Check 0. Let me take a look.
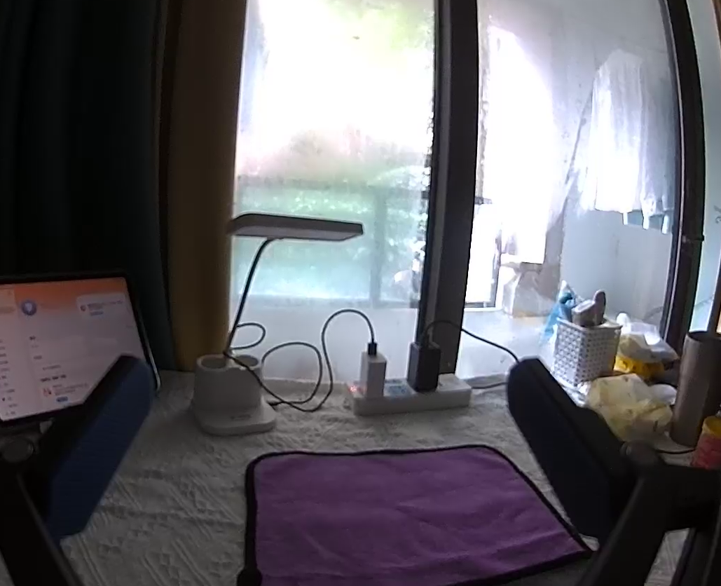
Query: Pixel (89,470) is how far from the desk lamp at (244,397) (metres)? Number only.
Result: 0.501
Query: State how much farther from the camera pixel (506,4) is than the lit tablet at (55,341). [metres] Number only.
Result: 0.315
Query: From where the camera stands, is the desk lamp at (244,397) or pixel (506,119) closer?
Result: desk lamp at (244,397)
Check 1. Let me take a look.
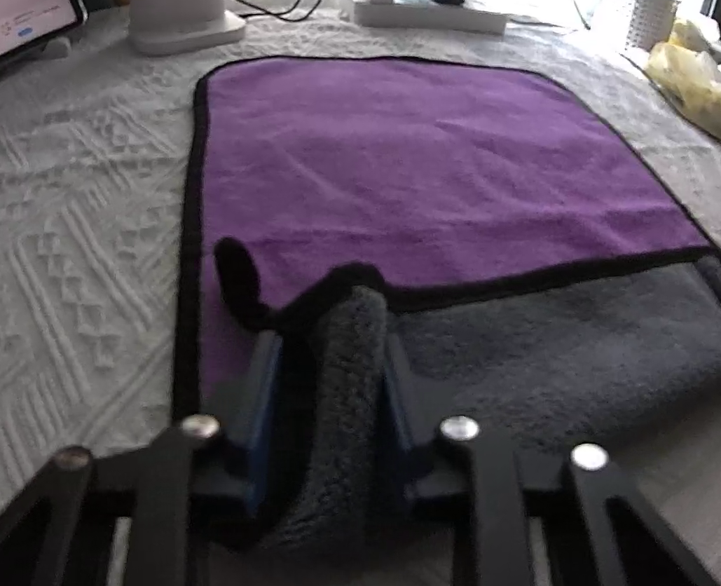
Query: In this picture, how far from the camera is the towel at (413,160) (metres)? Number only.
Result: 0.212
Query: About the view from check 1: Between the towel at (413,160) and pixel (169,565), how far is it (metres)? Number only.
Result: 0.203
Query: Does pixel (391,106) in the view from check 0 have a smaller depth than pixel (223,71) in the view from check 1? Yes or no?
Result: No.
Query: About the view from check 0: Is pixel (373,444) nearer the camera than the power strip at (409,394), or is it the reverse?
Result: pixel (373,444)
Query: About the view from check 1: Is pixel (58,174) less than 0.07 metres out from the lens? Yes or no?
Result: No.
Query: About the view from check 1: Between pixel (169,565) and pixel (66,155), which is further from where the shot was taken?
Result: pixel (66,155)
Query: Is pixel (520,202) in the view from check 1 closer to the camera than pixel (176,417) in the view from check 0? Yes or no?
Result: Yes.
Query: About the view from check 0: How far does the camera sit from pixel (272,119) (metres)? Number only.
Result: 0.702
